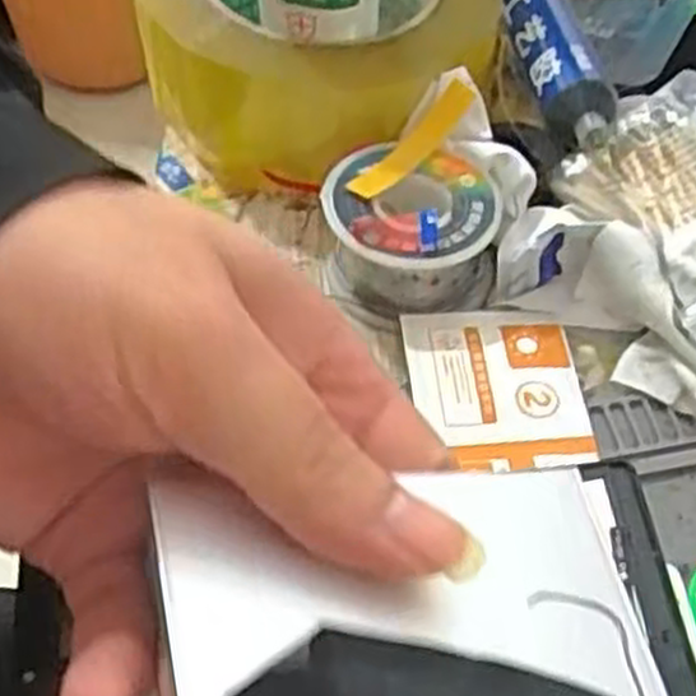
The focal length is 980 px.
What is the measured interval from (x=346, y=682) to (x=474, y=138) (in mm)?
208

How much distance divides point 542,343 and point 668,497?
62mm

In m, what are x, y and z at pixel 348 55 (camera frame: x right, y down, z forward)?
(0.002, -0.092, 0.329)

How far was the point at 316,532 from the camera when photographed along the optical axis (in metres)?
0.175

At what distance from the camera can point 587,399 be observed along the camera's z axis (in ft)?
0.952

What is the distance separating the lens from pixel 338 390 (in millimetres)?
204

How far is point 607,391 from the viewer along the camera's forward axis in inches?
11.48

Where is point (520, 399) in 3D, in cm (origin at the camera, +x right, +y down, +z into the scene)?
(5.1, 1.5, 28.6)

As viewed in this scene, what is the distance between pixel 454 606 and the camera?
7.14 inches

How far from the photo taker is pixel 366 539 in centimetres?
17.5

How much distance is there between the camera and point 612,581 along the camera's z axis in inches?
7.91

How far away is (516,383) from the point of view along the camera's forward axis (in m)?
0.290

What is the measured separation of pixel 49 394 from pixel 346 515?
5.3 centimetres

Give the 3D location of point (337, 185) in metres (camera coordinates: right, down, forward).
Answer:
(-0.002, -0.048, 0.311)

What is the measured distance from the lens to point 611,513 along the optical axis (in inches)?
9.82
